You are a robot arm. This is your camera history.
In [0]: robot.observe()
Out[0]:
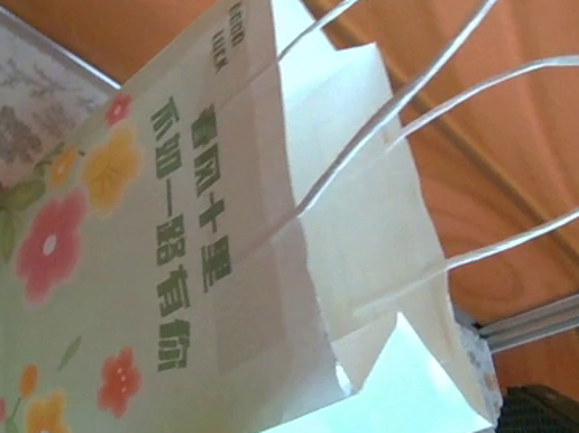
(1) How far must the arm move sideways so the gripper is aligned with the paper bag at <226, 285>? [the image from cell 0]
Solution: right 0.3 cm
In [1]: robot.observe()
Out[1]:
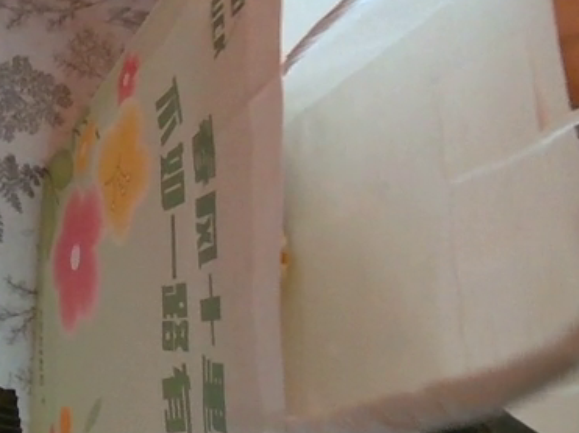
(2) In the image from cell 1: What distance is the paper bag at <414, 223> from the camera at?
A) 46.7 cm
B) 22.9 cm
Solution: B
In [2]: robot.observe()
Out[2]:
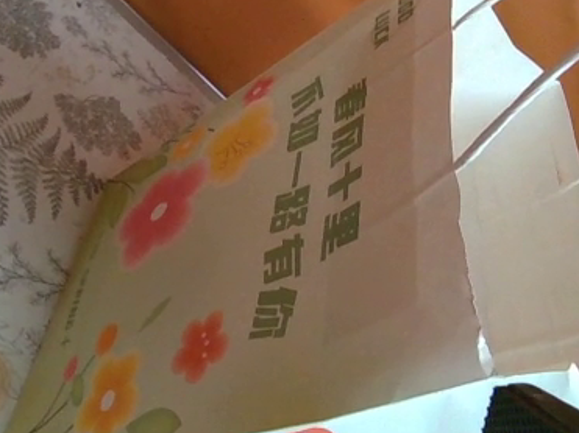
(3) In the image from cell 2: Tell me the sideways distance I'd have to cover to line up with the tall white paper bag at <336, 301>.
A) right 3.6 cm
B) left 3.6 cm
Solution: A
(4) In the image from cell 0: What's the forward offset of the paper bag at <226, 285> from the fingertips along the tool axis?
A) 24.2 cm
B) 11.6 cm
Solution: B
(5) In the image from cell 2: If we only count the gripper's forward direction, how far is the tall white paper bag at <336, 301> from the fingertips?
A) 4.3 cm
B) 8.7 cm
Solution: B
